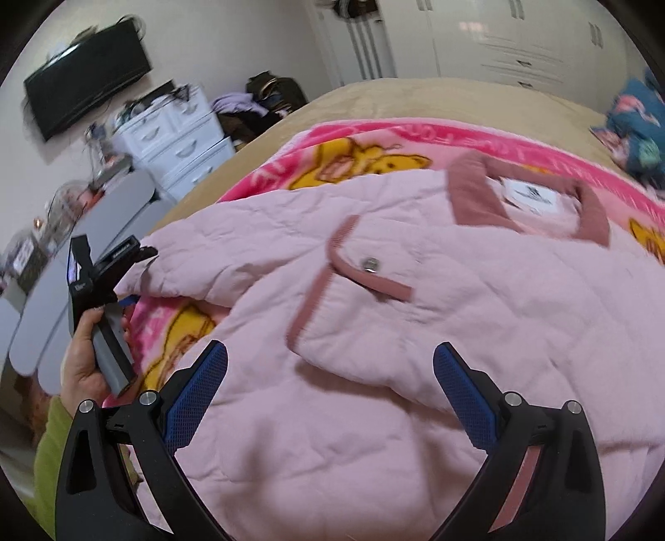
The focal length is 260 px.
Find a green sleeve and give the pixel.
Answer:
(50,450)

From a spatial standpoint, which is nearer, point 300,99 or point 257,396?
point 257,396

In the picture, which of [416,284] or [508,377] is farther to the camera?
[416,284]

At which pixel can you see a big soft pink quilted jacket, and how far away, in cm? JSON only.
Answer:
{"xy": [416, 333], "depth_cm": 15.5}

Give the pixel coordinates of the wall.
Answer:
(87, 79)

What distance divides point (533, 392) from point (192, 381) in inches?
6.99

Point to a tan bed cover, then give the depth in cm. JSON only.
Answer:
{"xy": [437, 96], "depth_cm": 70.9}

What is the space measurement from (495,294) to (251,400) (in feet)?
0.644

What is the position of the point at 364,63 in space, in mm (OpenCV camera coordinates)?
(400, -2486, 2239)

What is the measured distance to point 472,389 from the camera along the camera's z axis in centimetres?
7.2

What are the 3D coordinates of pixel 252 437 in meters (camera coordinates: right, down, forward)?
(-0.057, 0.119, 0.152)

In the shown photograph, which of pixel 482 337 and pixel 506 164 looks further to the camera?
pixel 506 164

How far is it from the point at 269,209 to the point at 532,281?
0.982 ft

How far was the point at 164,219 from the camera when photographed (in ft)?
1.812

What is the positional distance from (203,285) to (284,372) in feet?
0.461

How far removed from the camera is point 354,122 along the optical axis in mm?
552

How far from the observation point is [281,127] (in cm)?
75.4

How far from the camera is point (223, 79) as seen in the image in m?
1.441

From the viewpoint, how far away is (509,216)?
0.737 ft

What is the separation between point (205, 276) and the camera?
25.9 centimetres

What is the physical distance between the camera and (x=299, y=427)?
0.154m
